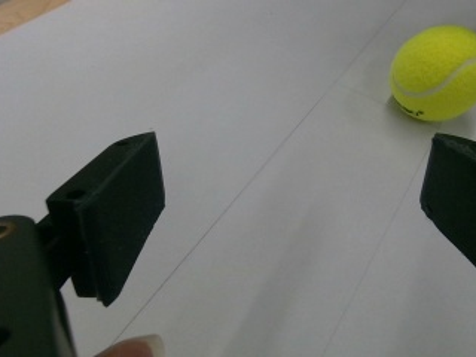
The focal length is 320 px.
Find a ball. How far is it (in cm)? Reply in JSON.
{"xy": [439, 72], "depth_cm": 20.9}
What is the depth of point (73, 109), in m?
0.255
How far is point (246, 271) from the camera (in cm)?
18.6
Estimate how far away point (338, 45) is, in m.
0.313
